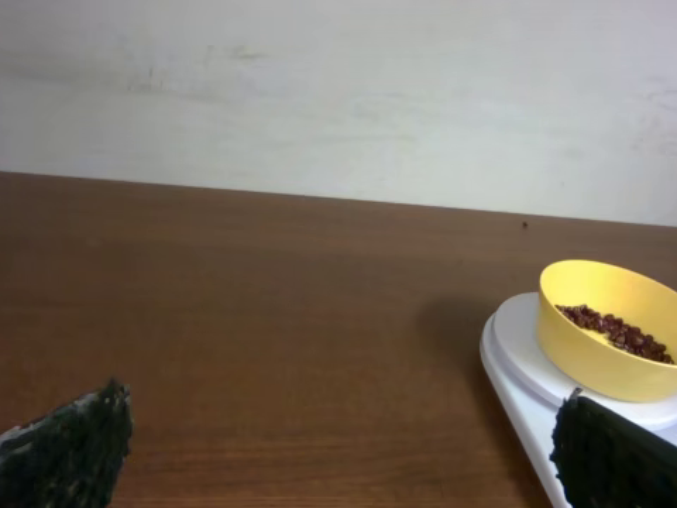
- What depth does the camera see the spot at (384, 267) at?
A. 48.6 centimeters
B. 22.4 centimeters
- A.
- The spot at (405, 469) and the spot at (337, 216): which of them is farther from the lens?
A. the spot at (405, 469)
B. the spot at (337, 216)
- B.
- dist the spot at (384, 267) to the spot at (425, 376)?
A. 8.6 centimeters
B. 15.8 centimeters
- B.
